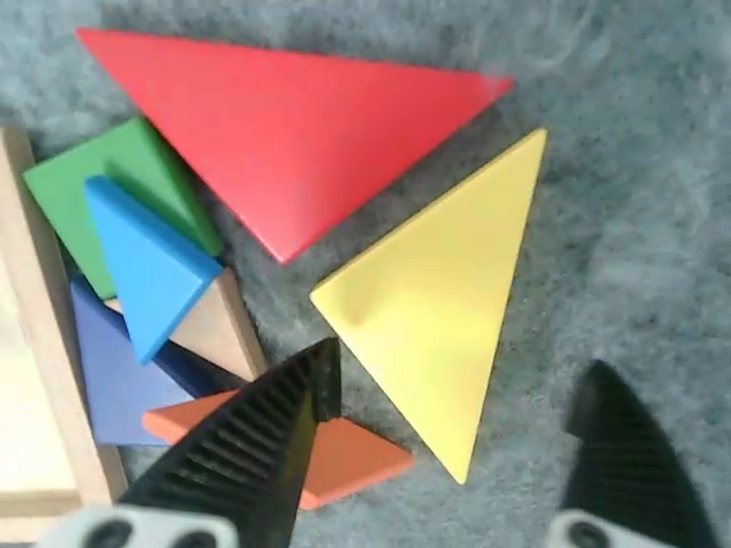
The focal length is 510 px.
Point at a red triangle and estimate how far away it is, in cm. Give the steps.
Position in the image: (295, 137)
Endpoints: (271, 252), (295, 53)
Size in the image = √((295 − 271)² + (252 − 53)²) = 200 px
Real size ≈ 4.6 cm
Distance from the camera = focal length × real size / size in the image = 510 × 4.6 / 200 = 11.7 cm
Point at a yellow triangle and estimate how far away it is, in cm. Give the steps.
Position in the image: (417, 303)
Endpoints: (341, 268), (505, 306)
Size in the image = √((505 − 341)² + (306 − 268)²) = 168 px
Real size ≈ 4.3 cm
Distance from the camera = focal length × real size / size in the image = 510 × 4.3 / 168 = 13.1 cm
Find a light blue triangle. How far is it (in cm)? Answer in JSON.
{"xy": [161, 273], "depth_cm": 12.2}
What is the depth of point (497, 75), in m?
0.12
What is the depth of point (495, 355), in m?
0.14
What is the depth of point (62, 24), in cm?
12.0
